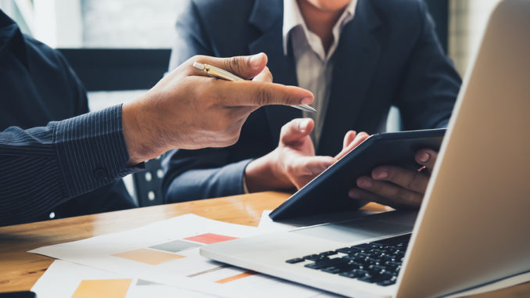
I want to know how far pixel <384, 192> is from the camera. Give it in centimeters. 99.5 cm.
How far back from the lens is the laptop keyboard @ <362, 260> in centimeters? 73.2 cm.
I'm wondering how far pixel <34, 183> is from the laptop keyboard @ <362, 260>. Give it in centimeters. 41.5 cm.
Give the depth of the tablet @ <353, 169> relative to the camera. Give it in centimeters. 91.5 cm.
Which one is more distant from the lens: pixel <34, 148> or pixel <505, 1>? Pixel <34, 148>.
